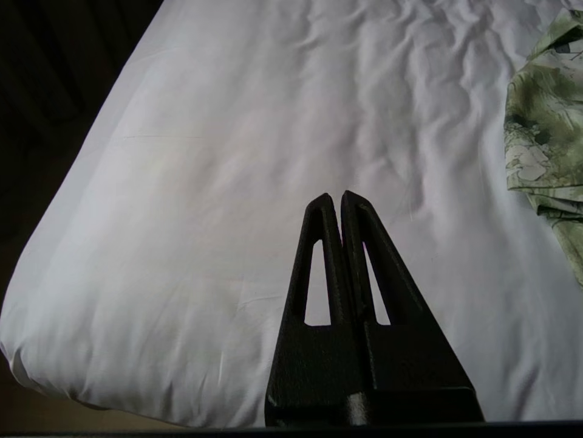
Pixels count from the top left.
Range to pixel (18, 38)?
1163 millimeters
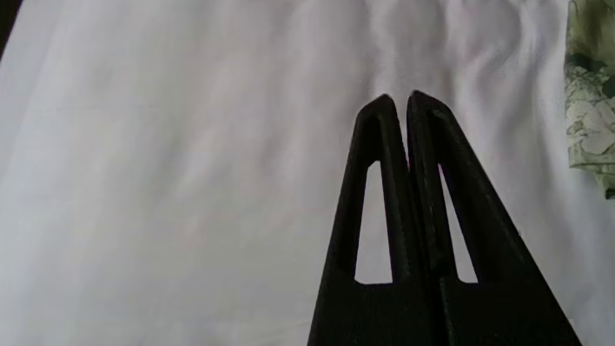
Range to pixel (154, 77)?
423 millimeters
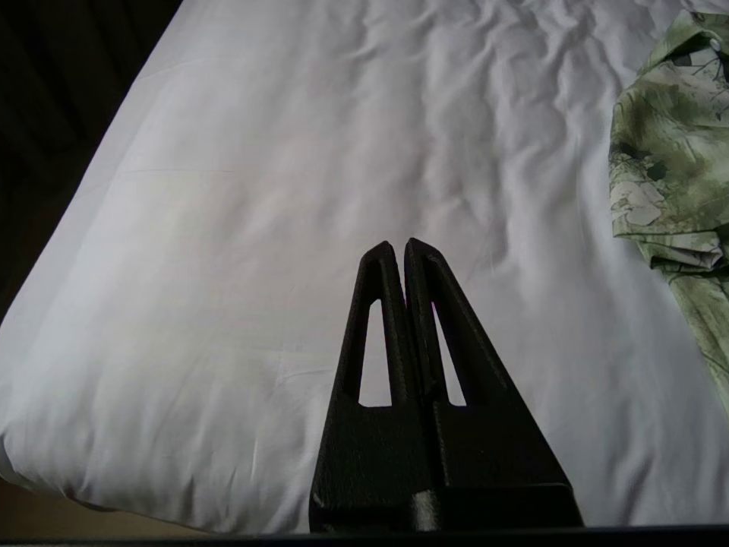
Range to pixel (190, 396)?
295 millimeters
